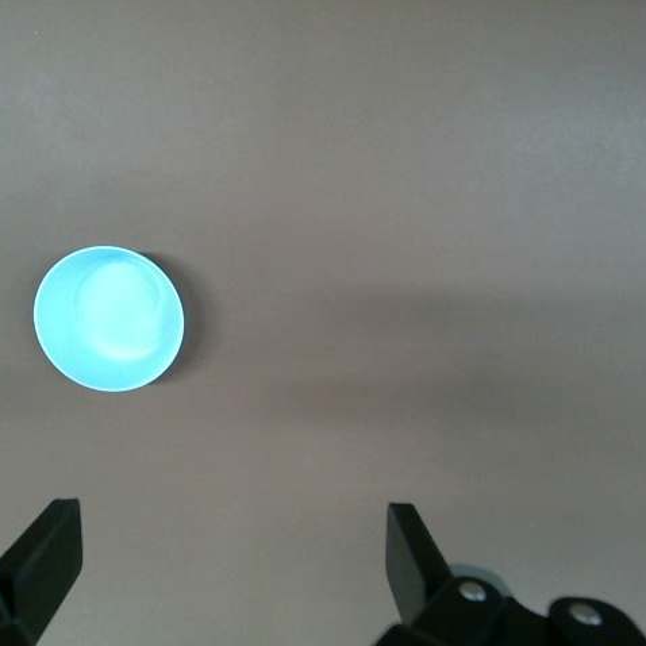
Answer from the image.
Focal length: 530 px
> Figure out the distance from the fingertips to the blue bowl @ (106,308). (in cm) Answer in JSON.
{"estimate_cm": 33.2}
